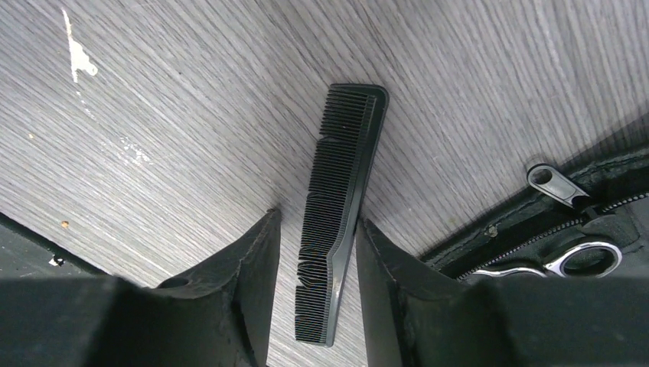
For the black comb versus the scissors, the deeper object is the scissors.
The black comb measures 23 mm across.
